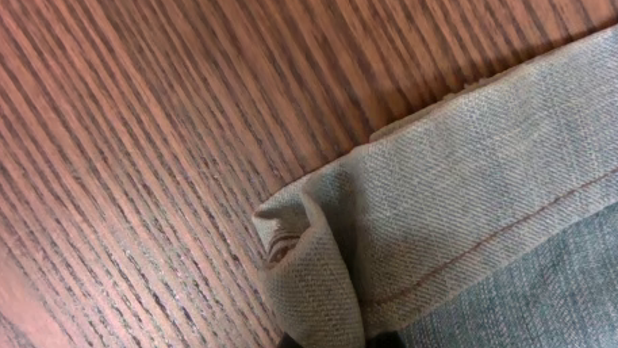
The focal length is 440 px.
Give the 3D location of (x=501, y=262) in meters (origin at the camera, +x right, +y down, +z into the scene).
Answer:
(0.041, 0.019, 0.089)

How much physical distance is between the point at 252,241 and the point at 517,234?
0.185ft

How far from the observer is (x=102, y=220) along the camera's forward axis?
100mm

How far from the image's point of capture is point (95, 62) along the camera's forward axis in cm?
9.5

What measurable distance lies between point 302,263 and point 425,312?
31 millimetres

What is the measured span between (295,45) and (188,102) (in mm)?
25

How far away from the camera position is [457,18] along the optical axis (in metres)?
0.087

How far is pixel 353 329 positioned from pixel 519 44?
2.57 inches

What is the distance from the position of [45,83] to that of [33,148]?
0.014m

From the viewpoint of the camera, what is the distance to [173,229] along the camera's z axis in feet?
0.327

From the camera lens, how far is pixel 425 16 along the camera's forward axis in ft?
0.286

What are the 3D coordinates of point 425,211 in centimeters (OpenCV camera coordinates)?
(2.4, 0.8, 8.8)

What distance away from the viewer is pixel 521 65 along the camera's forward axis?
0.280ft

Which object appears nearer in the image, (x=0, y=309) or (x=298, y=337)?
(x=298, y=337)

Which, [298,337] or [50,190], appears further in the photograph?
[50,190]

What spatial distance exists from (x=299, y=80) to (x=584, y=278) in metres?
0.074

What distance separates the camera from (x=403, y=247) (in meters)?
0.089

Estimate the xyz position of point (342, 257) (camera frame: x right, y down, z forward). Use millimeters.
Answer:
(7, 17, 91)

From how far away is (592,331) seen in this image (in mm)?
90

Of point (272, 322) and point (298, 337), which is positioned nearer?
point (298, 337)

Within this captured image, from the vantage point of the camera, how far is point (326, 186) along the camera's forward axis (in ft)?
0.297
